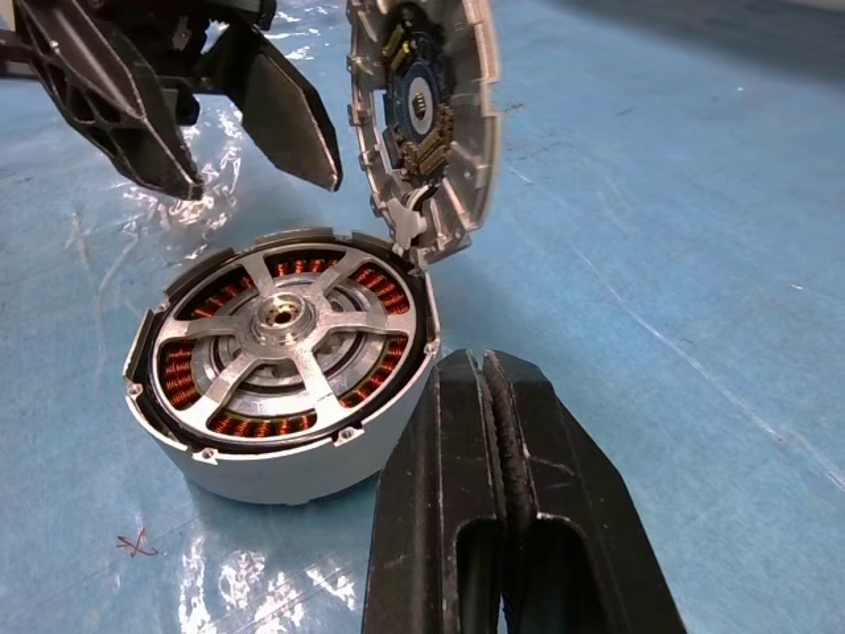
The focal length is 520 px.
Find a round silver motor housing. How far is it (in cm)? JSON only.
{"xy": [264, 469], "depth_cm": 13.0}
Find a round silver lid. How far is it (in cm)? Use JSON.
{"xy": [428, 126], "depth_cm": 15.2}
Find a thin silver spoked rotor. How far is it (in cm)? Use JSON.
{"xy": [281, 328], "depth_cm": 15.5}
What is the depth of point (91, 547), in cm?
14.8
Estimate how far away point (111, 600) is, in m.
0.14
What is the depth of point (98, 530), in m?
0.15
